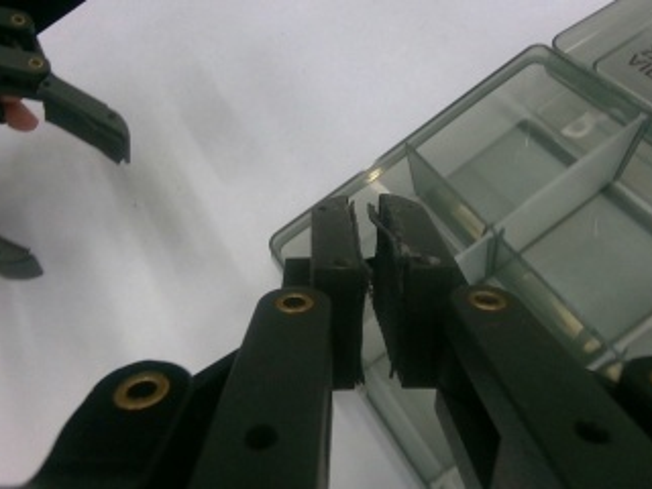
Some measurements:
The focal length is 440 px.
Q1. Tell me if point 640,121 is beyond 0.2m from the camera. True or false?
A1. false

Q2. Are the camera and point 125,29 separated by more than 0.7m? True or false?
A2. false

Q3. If you measured from the camera, would point 628,296 or point 272,182 be closer? Reply in plain English.
A3. Point 628,296 is nearer.

Q4. Give me the depth of point 408,41. Reply in plain English.
A4. Maybe 0.240m.

Q5. Checking: how far is point 66,141 from my camera right now? Reply in plain English.
A5. I'd estimate 0.295m.

Q6. Can you estimate how far point 66,141 is from point 408,41? Reply in plain English.
A6. About 0.229m, straight-line.

Q7. Would you say point 245,164 lies more than 0.5m from where the camera is? True or false?
A7. false

